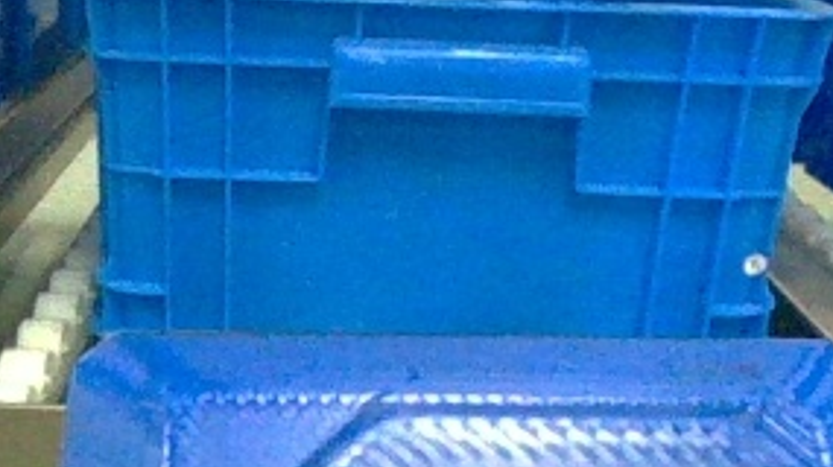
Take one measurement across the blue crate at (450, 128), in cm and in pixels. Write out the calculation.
Real size ≈ 28.6 cm
Edge pixels: (102, 125), (792, 131)
Size in pixels = sqrt((792 - 102)^2 + (131 - 125)^2) = 690 px
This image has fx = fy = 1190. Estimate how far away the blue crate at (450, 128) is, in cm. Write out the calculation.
Distance = focal length * real size / size in pixels = 1190 * 28.6 / 690 = 49.3 cm
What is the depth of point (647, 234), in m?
0.504
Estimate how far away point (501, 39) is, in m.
0.468
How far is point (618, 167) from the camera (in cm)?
49.0
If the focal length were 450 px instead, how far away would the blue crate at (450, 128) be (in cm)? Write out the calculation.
Distance = focal length * real size / size in pixels = 450 * 28.6 / 690 = 18.7 cm
